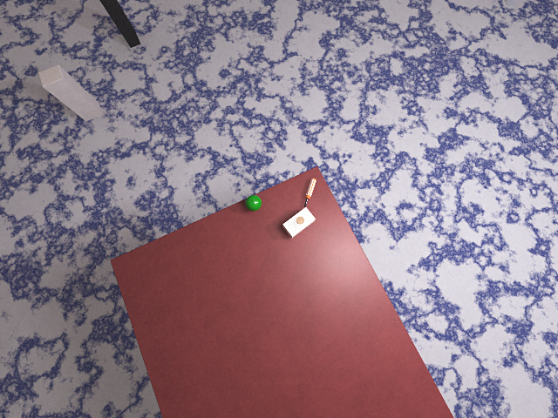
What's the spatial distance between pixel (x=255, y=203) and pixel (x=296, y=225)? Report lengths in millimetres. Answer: 151
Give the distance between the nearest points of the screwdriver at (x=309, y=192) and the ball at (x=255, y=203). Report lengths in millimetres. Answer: 146
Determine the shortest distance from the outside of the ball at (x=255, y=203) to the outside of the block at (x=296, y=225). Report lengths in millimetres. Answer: 97
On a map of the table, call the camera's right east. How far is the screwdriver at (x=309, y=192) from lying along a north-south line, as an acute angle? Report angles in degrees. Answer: 19
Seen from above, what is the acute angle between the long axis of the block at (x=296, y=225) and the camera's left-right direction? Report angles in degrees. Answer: 37
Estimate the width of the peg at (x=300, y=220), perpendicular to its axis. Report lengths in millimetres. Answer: 26
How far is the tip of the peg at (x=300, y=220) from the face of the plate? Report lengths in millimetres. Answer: 8
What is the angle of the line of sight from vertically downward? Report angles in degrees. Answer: 13
